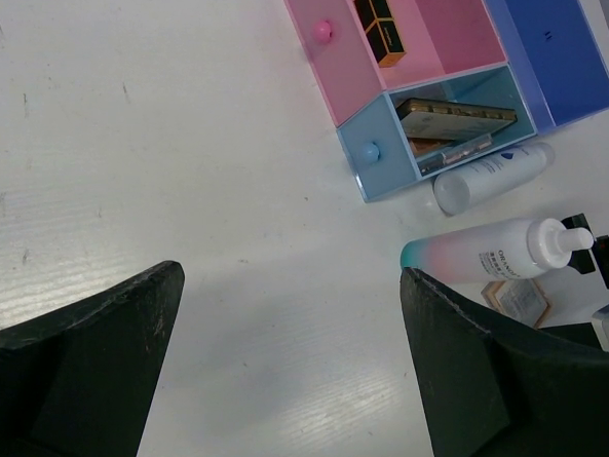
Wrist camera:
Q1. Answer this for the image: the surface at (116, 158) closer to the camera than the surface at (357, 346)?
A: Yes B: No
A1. A: Yes

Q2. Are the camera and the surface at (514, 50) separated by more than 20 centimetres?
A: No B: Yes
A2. B: Yes

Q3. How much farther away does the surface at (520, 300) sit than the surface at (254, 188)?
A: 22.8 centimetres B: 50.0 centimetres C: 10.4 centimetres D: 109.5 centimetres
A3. C: 10.4 centimetres

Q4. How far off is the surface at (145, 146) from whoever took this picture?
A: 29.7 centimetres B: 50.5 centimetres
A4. A: 29.7 centimetres

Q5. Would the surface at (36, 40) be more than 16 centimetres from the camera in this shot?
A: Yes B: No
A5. A: Yes

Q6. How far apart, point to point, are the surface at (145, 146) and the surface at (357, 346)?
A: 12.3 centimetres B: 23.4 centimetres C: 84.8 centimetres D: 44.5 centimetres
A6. B: 23.4 centimetres

